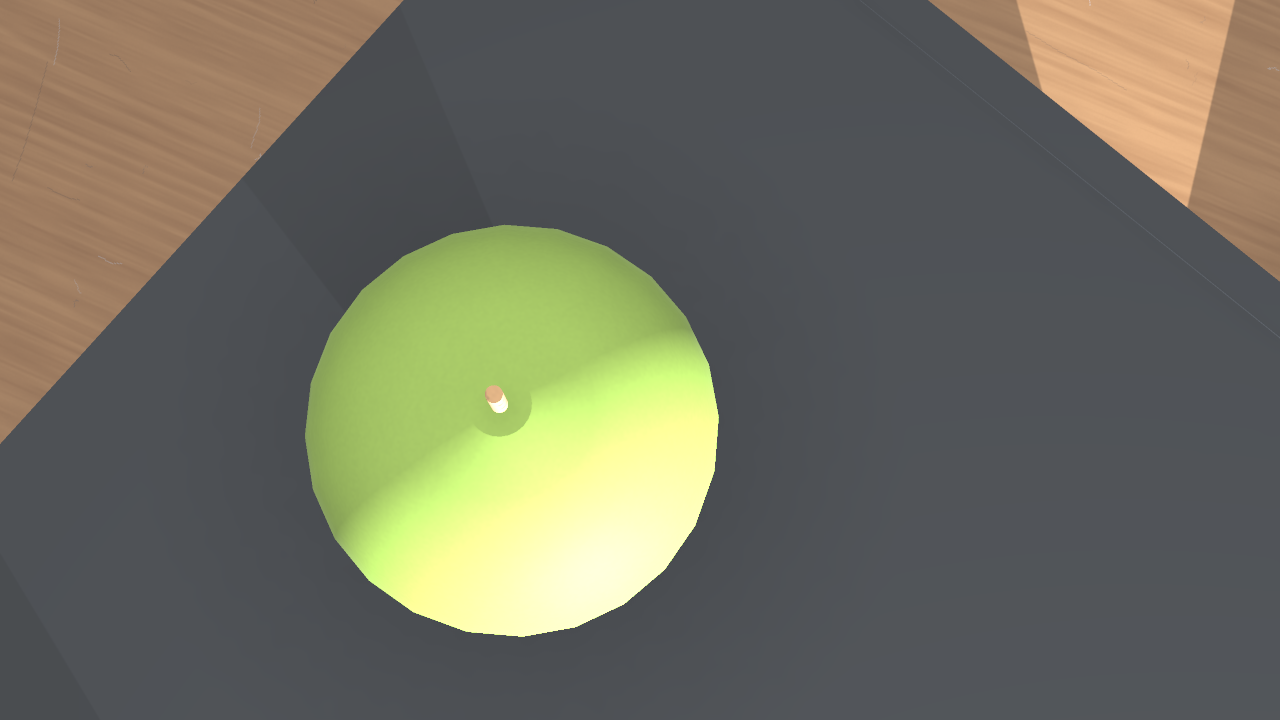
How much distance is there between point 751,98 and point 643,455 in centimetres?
9.0

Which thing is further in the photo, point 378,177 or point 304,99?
point 304,99

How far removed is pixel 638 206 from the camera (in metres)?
0.346

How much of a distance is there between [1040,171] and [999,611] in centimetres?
7.8

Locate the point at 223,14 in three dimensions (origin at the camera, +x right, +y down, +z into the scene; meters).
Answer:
(-0.173, -0.143, 0.813)

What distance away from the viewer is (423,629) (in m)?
0.334

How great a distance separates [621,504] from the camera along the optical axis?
0.285 meters

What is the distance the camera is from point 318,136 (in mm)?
348

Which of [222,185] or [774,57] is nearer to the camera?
[774,57]

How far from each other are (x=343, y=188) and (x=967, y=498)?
0.399ft

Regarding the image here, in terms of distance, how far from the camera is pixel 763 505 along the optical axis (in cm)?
33.7

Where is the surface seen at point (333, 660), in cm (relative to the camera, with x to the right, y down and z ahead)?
(-5.2, 5.1, 33.3)

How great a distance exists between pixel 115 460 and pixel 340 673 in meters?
0.054

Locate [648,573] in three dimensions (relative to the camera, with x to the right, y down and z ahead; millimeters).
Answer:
(1, 33, 299)

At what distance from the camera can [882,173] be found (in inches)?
13.63

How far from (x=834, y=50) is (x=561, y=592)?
0.387 feet

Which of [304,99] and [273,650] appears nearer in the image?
[273,650]

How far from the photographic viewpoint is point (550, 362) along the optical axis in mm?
282

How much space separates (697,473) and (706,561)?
0.043 m

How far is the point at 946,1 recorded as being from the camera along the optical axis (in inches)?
31.99

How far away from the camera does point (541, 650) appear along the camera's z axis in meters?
0.333
